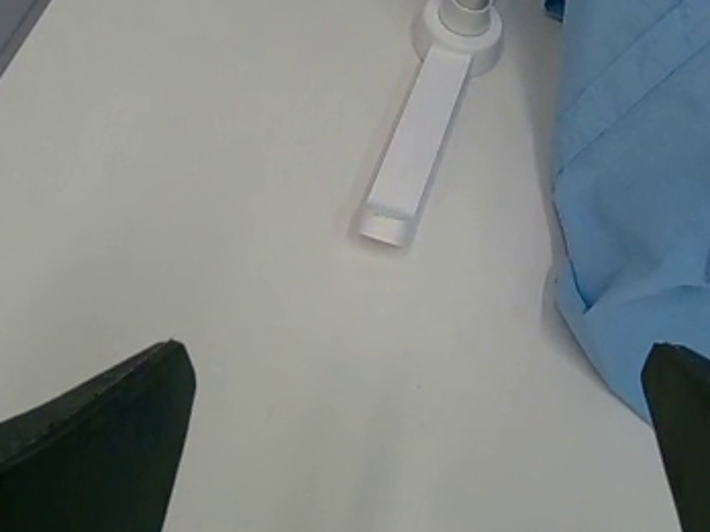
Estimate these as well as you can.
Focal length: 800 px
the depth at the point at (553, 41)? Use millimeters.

564 mm.

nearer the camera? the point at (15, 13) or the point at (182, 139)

The point at (182, 139).

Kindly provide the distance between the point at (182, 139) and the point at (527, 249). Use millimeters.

218 mm.

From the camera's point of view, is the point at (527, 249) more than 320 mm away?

Yes.

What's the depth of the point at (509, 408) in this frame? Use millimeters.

415 mm.

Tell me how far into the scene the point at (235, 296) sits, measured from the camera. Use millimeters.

439 mm.

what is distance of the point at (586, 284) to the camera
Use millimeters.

426 mm.

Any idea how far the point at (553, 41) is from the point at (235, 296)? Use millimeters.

302 mm.

